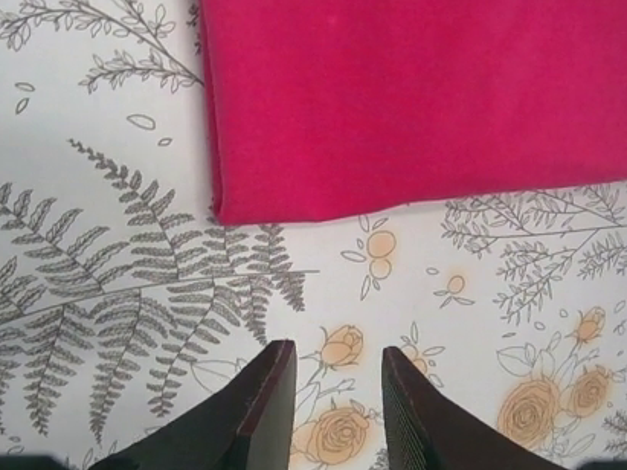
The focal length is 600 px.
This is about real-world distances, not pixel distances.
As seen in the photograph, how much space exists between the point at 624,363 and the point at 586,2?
0.18 meters

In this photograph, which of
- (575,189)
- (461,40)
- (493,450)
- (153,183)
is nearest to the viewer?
(493,450)

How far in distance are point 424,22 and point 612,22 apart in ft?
0.32

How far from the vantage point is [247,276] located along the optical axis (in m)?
0.22

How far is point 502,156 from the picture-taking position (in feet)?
0.79

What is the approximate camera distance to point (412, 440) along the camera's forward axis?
8.6 centimetres

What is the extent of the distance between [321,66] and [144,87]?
0.190ft

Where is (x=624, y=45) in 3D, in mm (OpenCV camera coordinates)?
(136, -83, 261)

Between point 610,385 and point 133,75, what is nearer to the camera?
point 133,75

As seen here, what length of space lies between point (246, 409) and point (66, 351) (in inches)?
4.84

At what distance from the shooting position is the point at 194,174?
0.672 feet

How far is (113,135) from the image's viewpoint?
0.633 ft

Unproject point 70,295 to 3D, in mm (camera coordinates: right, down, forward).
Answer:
(-78, 20, 195)

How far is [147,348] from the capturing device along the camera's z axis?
0.21 m

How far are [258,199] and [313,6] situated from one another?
0.214 ft

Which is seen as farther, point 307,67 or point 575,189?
point 575,189

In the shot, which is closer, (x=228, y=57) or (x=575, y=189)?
(x=228, y=57)

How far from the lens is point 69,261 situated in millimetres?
194

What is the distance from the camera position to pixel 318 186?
213 millimetres

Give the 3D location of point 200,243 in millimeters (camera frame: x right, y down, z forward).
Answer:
(-39, 3, 209)

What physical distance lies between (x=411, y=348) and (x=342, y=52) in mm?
123

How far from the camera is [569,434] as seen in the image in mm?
304

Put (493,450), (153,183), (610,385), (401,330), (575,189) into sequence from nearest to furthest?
(493,450)
(153,183)
(401,330)
(575,189)
(610,385)
